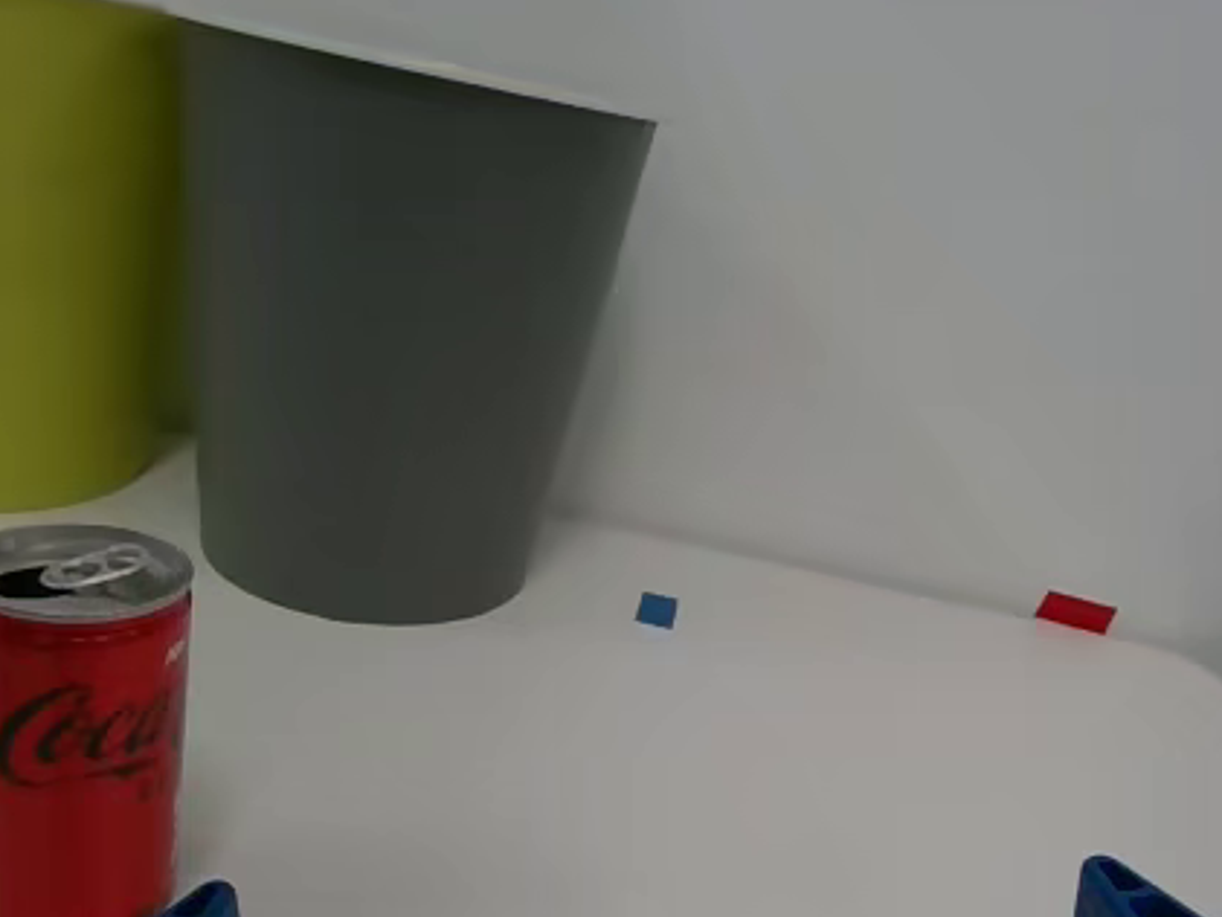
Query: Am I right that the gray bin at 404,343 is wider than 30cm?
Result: no
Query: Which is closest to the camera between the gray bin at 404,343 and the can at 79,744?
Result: It's the can.
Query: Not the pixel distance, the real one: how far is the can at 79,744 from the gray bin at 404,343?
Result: The distance is about 22.7cm.
